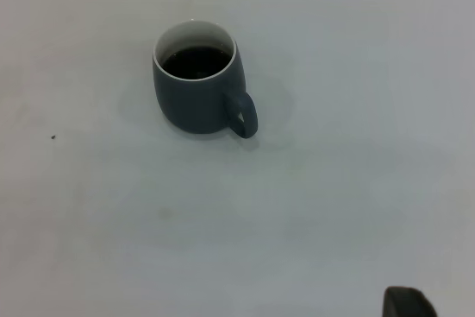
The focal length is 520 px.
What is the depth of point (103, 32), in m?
0.64
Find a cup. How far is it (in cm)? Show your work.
Pixel: (209, 104)
Opposite edges: (183, 22), (214, 131)
Size in pixels = √((214 - 183)² + (131 - 22)²) = 113 px
Physical size ≈ 11.7 cm
Distance from the camera = focal length · physical size / size in pixels = 520 · 11.7 / 113 = 53.8 cm
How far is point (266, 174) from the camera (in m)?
0.54
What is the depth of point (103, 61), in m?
0.61
